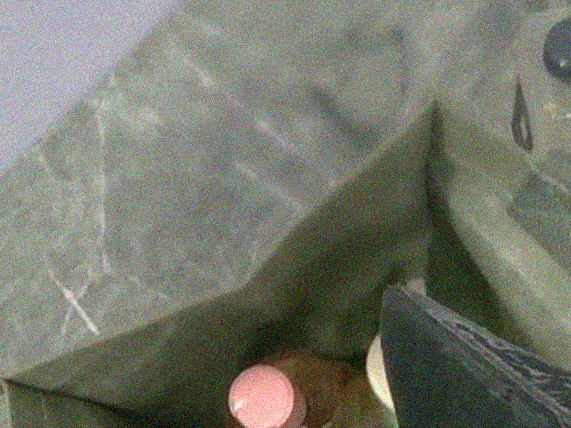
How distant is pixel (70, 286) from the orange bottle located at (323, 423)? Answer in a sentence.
The actual distance between the orange bottle located at (323, 423) and pixel (70, 286) is close to 12.8 in.
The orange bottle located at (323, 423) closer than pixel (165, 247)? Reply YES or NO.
YES
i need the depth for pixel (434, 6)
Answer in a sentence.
In this image, the depth of pixel (434, 6) is roughly 24.7 in.
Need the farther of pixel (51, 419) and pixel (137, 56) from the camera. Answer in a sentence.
Of pixel (51, 419) and pixel (137, 56), the camera is farther from pixel (137, 56).
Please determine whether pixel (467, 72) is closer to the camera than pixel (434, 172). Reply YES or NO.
NO
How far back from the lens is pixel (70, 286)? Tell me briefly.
The camera sees pixel (70, 286) at a depth of 23.8 in.
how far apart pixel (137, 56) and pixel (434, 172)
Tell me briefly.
The straight-line distance between pixel (137, 56) and pixel (434, 172) is 17.7 in.
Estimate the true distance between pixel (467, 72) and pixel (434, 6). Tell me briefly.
Pixel (467, 72) and pixel (434, 6) are 2.8 in apart.
